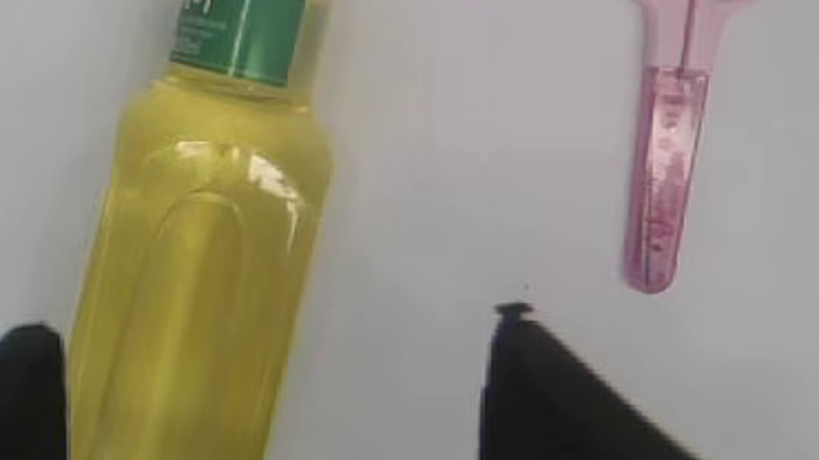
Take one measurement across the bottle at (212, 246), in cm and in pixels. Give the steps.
Real size ≈ 5.6 cm
Endpoints: (102, 220), (307, 269)
Size in pixels = √((307 − 102)² + (269 − 220)²) = 211 px
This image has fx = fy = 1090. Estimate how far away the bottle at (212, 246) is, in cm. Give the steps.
Distance = focal length × real size / size in pixels = 1090 × 5.6 / 211 = 28.9 cm
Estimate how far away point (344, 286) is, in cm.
33.6
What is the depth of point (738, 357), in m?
0.341
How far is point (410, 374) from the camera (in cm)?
33.8
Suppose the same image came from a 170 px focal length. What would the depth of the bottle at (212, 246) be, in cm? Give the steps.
Distance = focal length × real size / size in pixels = 170 × 5.6 / 211 = 4.5 cm
